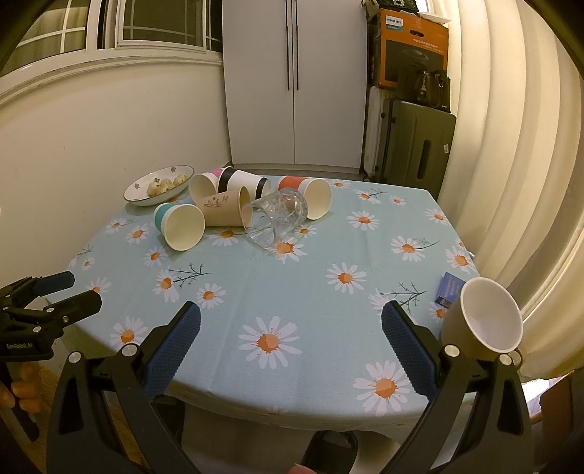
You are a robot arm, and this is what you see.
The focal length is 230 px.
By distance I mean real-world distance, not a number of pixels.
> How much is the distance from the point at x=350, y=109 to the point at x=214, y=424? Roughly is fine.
178 cm
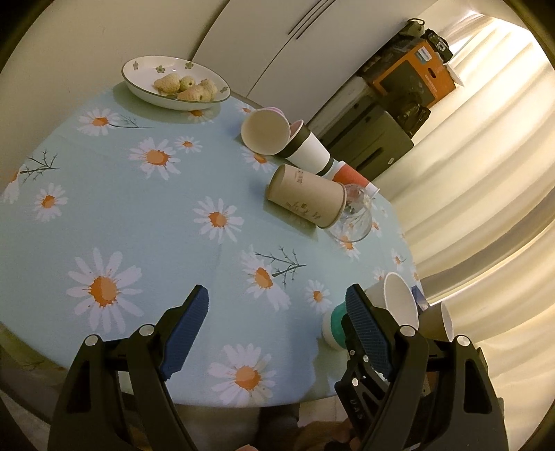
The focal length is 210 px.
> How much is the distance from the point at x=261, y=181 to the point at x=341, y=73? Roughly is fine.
142 cm
